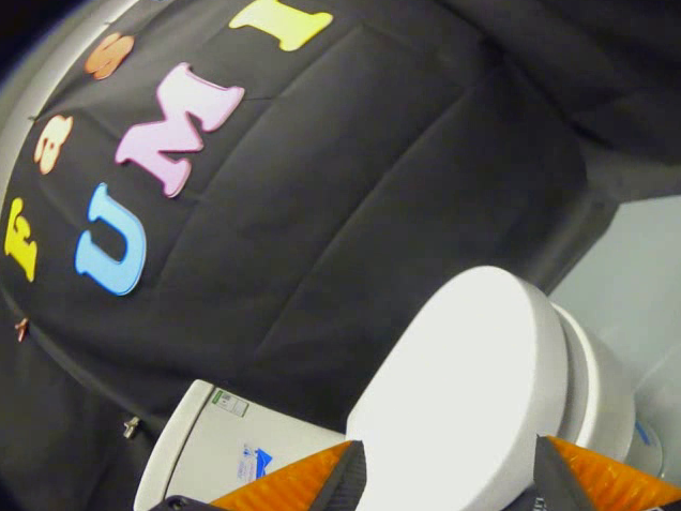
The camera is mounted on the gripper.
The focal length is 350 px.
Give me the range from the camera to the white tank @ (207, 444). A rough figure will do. Maybe 418 mm.
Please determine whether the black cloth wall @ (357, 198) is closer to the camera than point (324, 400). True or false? True.
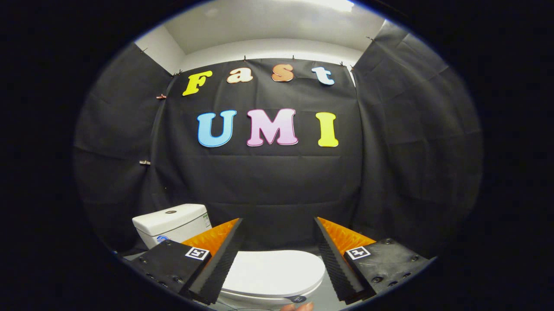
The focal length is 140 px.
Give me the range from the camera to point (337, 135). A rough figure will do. Maybe 966 mm.
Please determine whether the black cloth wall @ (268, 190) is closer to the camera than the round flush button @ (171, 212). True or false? False.
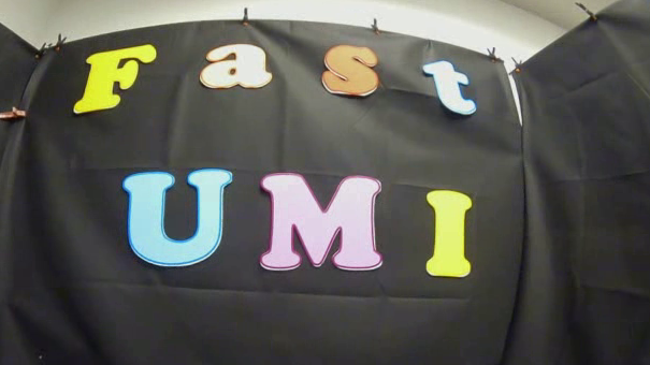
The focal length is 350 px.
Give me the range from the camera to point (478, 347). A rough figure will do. Maybe 958 mm.
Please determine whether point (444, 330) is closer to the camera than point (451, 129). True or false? True.
